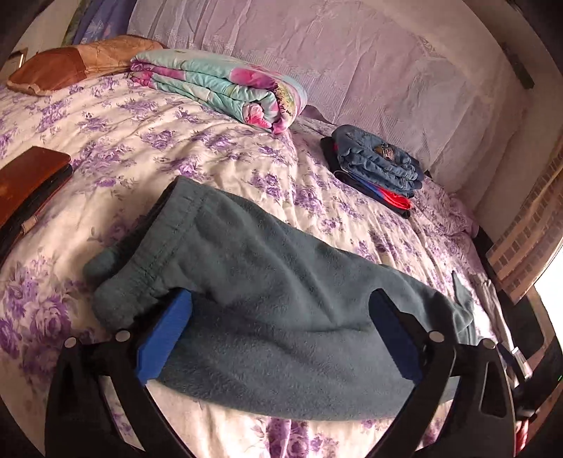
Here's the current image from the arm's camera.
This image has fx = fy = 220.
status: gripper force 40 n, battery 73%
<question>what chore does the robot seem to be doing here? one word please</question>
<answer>folding</answer>
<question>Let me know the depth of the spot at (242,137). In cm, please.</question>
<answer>31.2 centimetres.</answer>
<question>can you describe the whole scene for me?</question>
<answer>a two-fingered gripper is reaching over a bed with a purple flower print sheet, where a grey-green piece of cloth is laid out. further back there's a rolled or folded colorful quilt and a small stack of folded dark clothes. some brown items sit along the left side.</answer>
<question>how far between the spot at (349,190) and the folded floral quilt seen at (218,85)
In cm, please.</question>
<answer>34.8 centimetres.</answer>
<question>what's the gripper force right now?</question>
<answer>40 n</answer>
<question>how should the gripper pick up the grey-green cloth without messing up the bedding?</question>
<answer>pinch just the cloth's edge lightly and lift slowly so the sheet underneath isn't grabbed too.</answer>
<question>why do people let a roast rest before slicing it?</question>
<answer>so it keeps more of its juices</answer>
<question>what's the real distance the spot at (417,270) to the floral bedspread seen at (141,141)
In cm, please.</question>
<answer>44.3 centimetres.</answer>
